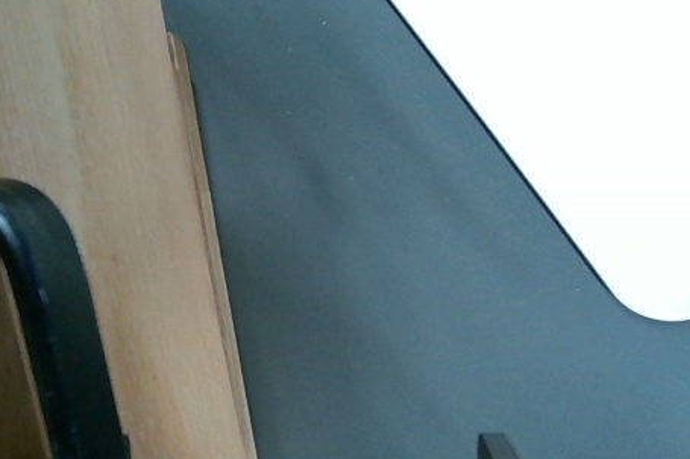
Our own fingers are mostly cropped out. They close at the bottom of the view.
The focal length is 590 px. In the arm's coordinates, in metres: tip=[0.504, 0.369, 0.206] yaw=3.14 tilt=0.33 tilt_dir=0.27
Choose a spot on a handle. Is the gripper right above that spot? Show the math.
Handle: at (73, 365)
Going straight down, the gripper lands at: (435, 254)
Offset right in the picture ≈ -0.021 m
Offset up in the picture ≈ 0.042 m, after correcting for the viewing angle (in raw pixels, the point is below the landing spot)
Picture right, in the arm's axes = (cos(yaw), sin(yaw)) = (cos(3.14), sin(3.14)) = (-1.000, 0.002)
Picture up, in the arm's axes = (-sin(yaw), cos(yaw)) = (-0.002, -1.000)
Move = offset right × picture right + offset up × picture up = -0.021 × (-1.000, 0.002) + 0.042 × (-0.002, -1.000) = (0.021, -0.042) m
Target = tip + move = (0.504, 0.369) + (0.021, -0.042) = (0.525, 0.327) m
Distance to move = √(0.021² + (-0.042)²) = 0.047 m
Lined up (within 0.02 m)? 0.047 ≥ 0.02, so no
